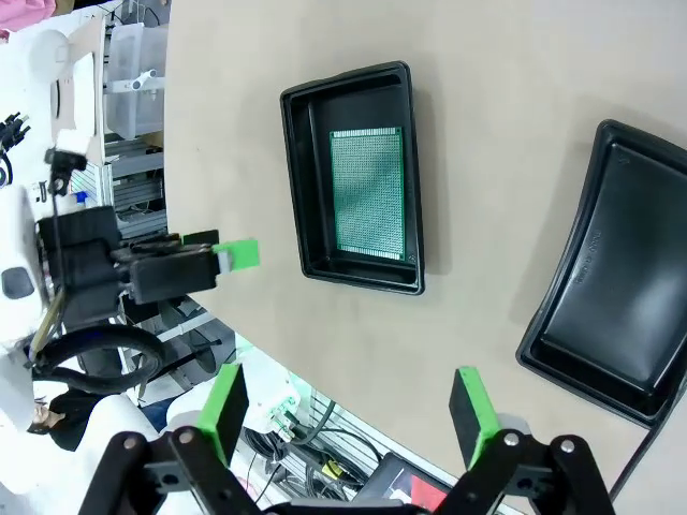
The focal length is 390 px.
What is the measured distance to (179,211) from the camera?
1.951ft

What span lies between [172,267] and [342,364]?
26.5 centimetres

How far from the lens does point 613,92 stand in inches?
7.63

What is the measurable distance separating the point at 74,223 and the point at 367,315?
0.29 m

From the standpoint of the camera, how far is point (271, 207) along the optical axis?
0.45 m

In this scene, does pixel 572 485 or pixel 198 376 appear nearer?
pixel 572 485

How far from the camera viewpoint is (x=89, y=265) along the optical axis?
226mm

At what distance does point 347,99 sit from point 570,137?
0.20 metres

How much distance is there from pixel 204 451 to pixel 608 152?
0.902ft

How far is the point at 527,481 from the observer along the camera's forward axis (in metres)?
0.09

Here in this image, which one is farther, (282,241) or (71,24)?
(71,24)

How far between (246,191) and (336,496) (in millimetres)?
740

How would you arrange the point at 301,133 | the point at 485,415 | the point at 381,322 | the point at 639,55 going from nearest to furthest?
1. the point at 485,415
2. the point at 639,55
3. the point at 301,133
4. the point at 381,322

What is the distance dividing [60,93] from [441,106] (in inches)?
83.13

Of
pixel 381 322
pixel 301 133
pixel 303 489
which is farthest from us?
pixel 303 489

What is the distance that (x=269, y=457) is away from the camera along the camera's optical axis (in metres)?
0.94

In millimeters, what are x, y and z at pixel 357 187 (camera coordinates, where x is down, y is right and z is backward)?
(-77, 16, -354)

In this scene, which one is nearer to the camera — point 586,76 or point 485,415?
point 485,415

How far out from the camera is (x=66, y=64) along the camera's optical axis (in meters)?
1.22

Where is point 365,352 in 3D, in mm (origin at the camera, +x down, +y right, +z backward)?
(92, 27, -417)

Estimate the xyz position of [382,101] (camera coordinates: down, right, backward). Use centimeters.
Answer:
(-14.5, 3.6, -30.8)

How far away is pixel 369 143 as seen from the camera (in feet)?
1.08

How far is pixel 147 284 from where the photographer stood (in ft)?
0.75
